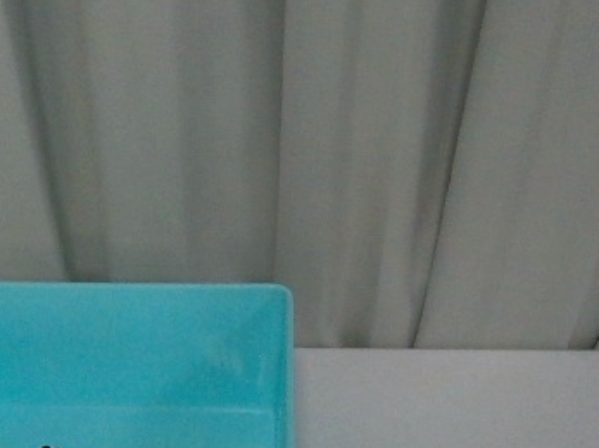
Q1. How far from the camera would you say the point at x=525, y=145 is? I need it in centimetres.
A1. 47.8

Q2. Which has the lower depth value, the point at x=95, y=230 or the point at x=482, y=19?
A2. point at x=482, y=19

Q3. How far would I have to move to get from the point at x=95, y=230 to the point at x=482, y=19 in a straight line? I need it in centimetres.
A3. 30.2

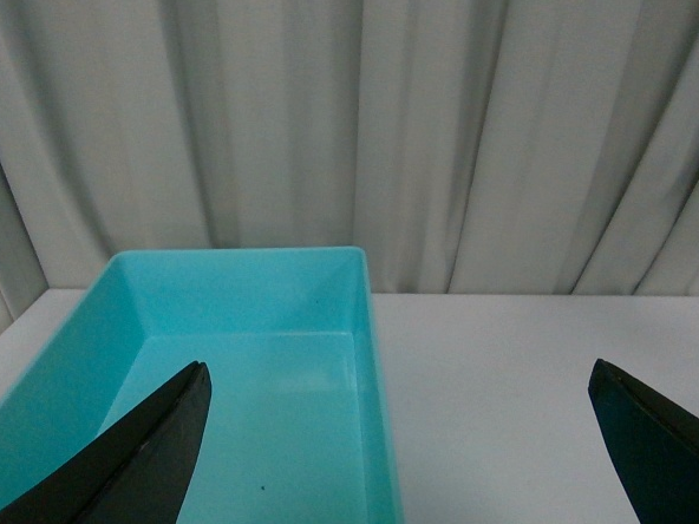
Q4. How far from the camera would you say the turquoise plastic box seen at x=367, y=331 is? I need it in centimetres.
A4. 37.3

Q5. Which has the lower depth value, the point at x=100, y=511 or the point at x=445, y=336?
A5. point at x=100, y=511

Q6. How far would I have to move to get from the turquoise plastic box seen at x=367, y=331 to the point at x=33, y=443 in a straight line? I need it in centimetres.
A6. 24.9

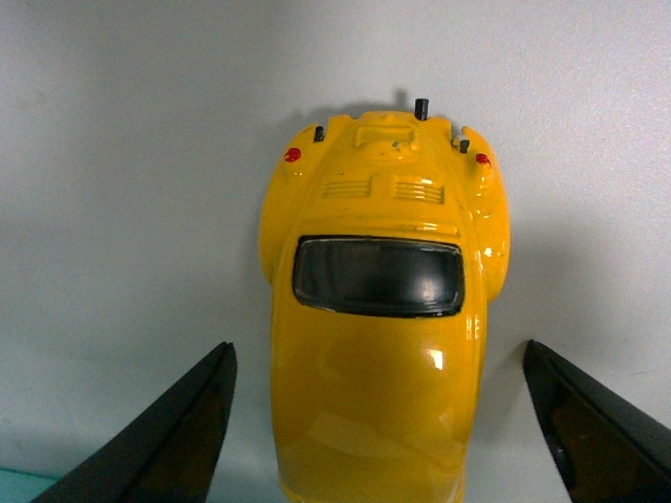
Q7. How far from the camera would you say the toy seen at x=380, y=210 is? I need it in centimetres.
A7. 7.0

Q8. How far would I have to move to get from the point at x=210, y=77 to the point at x=190, y=60 in a straight line? I need it in centimetres.
A8. 0.5

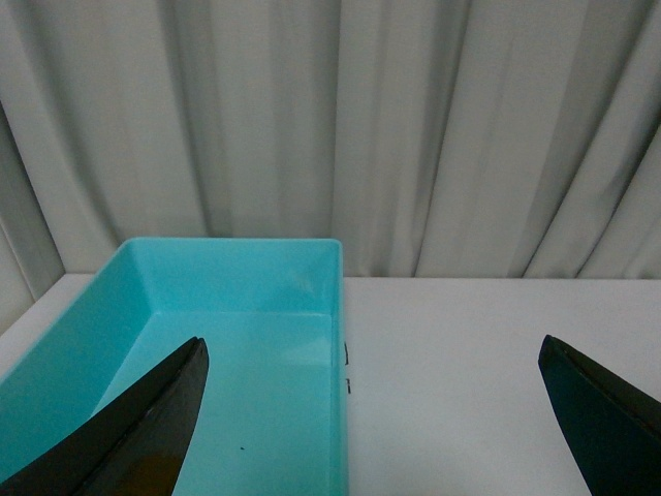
Q9. How far from the camera would you say the bare table seen at x=465, y=351 is? I need it in centimetres.
A9. 46.0

Q10. How far would I have to move to get from the bare table seen at x=465, y=351 to the point at x=390, y=339 in a straight line? I need it in centimetres.
A10. 8.3

